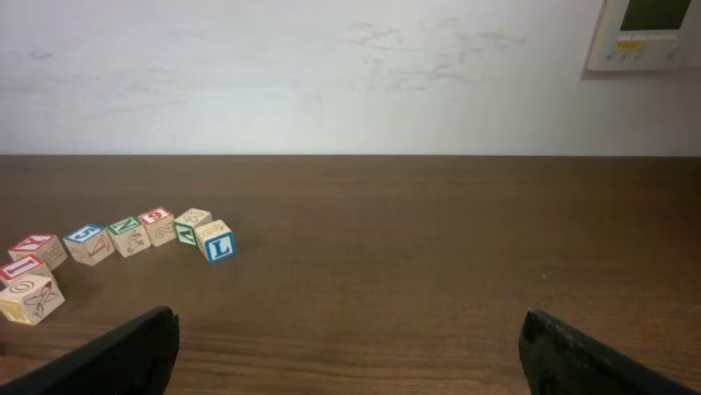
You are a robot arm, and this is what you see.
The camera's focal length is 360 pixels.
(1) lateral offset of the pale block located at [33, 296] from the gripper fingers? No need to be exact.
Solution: Left by 28 cm
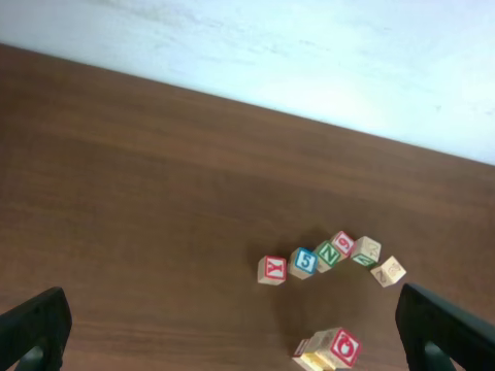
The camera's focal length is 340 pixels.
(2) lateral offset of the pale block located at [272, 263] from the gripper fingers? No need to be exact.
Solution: Right by 5 cm
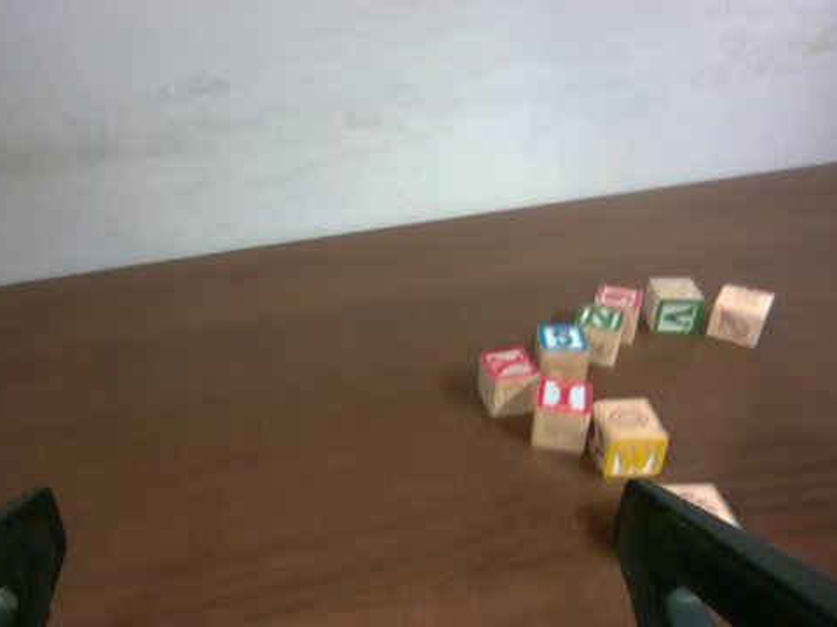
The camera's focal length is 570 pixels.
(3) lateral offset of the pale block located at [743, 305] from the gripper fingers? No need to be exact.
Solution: Right by 28 cm
